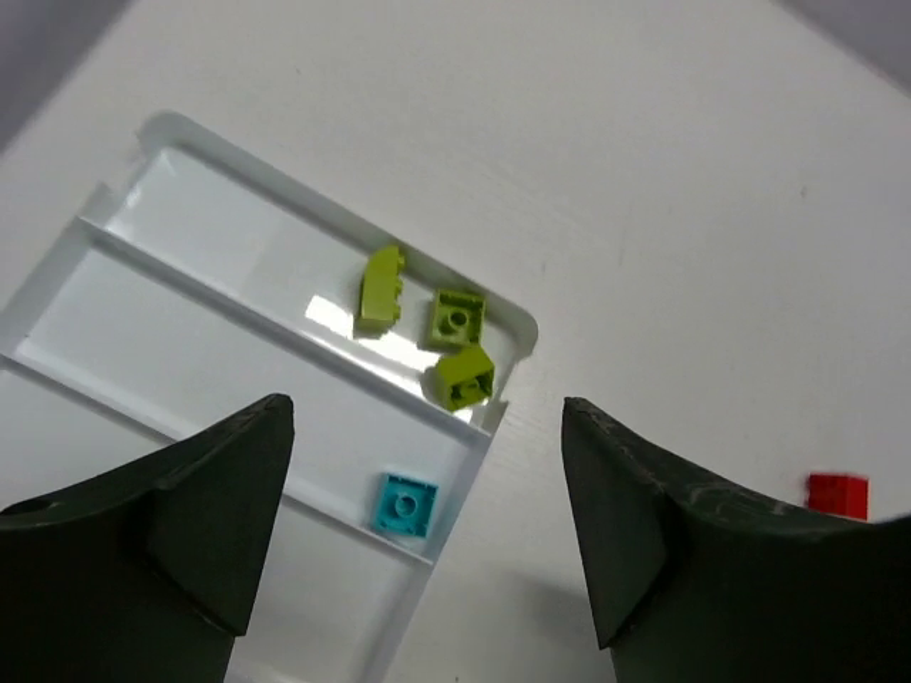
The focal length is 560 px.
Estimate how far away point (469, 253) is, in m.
0.39
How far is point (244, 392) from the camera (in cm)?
33.2
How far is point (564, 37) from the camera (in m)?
0.44
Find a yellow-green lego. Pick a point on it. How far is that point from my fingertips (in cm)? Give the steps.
Where the fingertips would meet: at (424, 410), depth ≈ 14.9 cm
Yellow-green lego: at (380, 285), depth ≈ 33.3 cm
Ahead = object depth − fingertip depth = 33.3 − 14.9 = 18.4 cm
Right of the fingertips ≈ -3.3 cm
Down from the fingertips ≈ -5.3 cm
Distance = √(ahead² + right² + down²) = √(18.4² + (-3.3)² + (-5.3)²) = 19.4 cm
